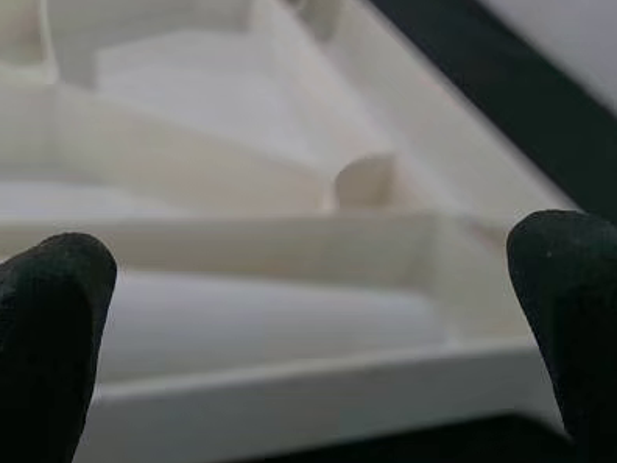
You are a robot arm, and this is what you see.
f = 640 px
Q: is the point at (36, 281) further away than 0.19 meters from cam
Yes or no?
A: no
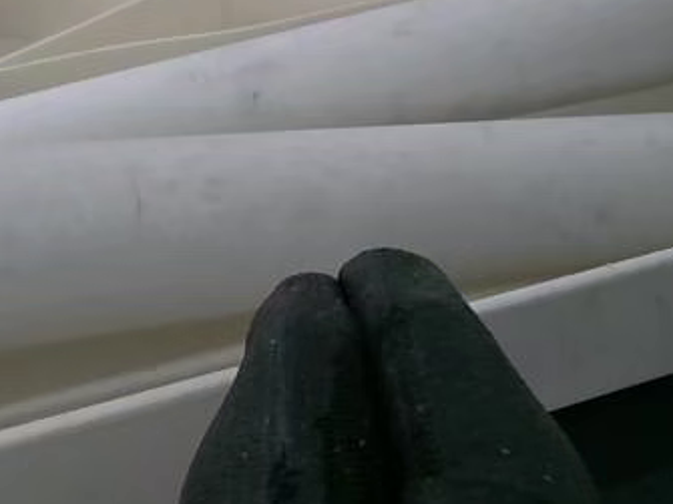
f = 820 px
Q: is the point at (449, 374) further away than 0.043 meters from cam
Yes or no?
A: yes
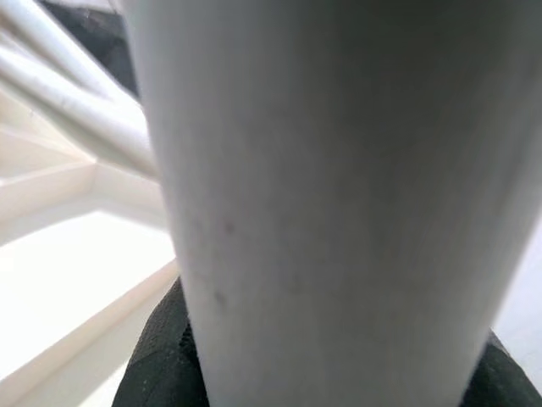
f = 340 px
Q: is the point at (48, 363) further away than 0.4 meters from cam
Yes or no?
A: no
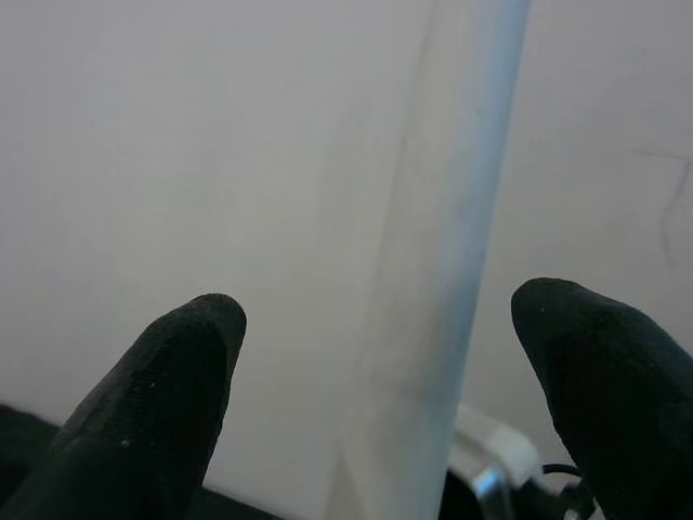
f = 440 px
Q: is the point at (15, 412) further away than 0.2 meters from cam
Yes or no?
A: yes
